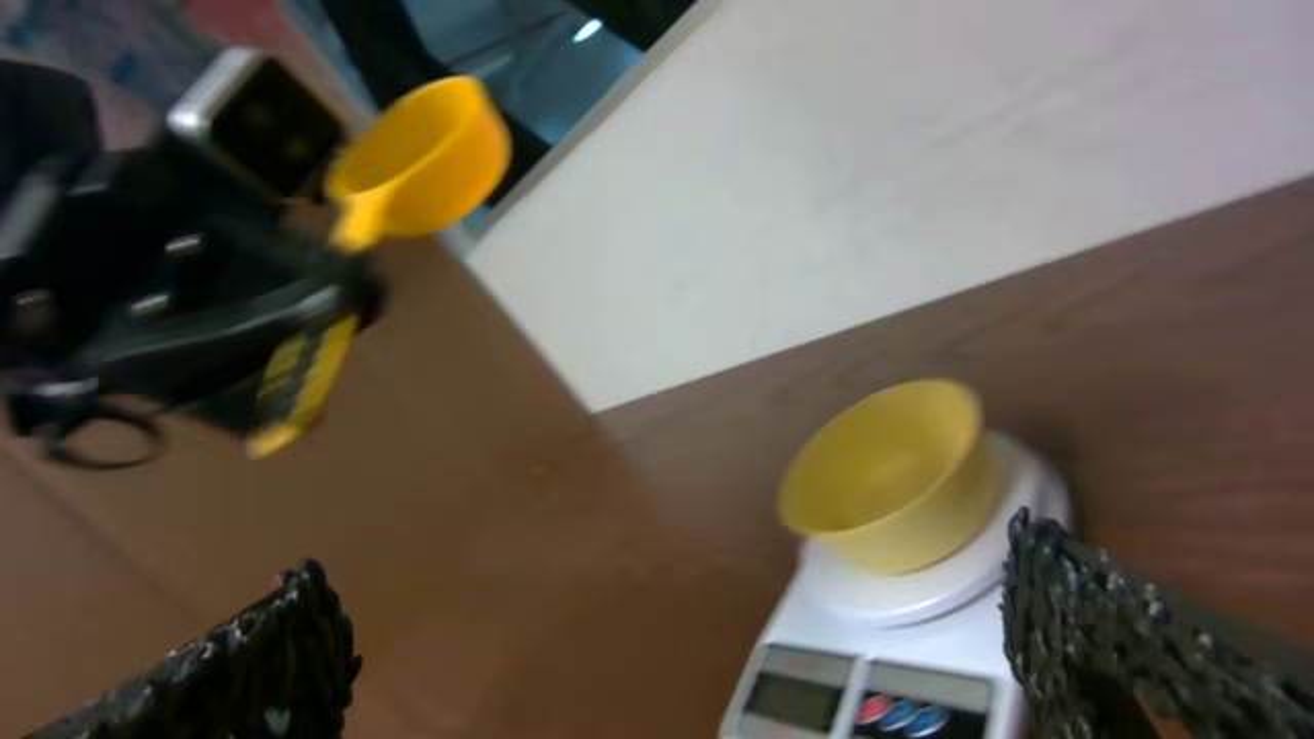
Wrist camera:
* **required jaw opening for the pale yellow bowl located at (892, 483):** 0.110 metres.
